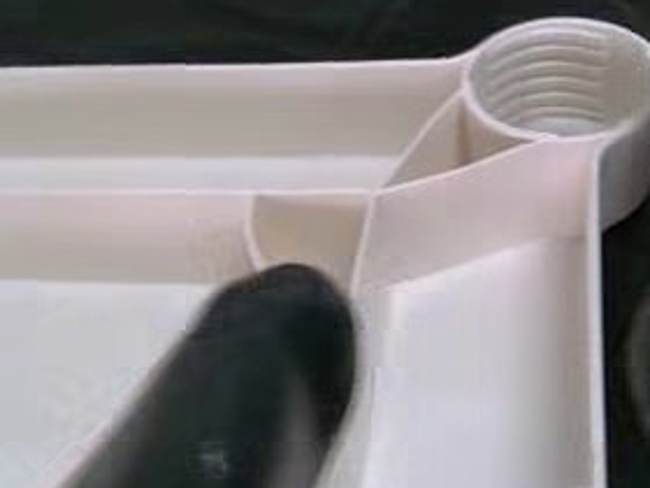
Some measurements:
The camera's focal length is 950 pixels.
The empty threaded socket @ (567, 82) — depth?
Around 26.8 cm.
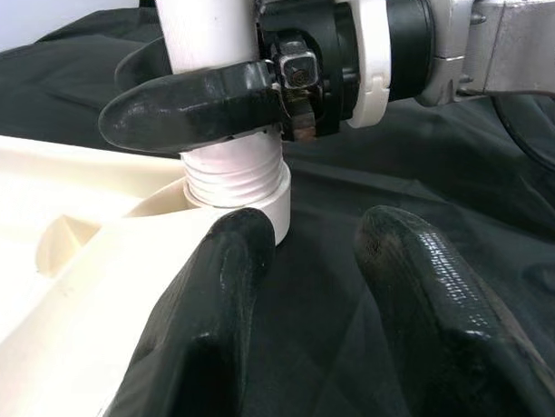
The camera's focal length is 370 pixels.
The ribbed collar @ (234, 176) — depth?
Around 16.1 cm.
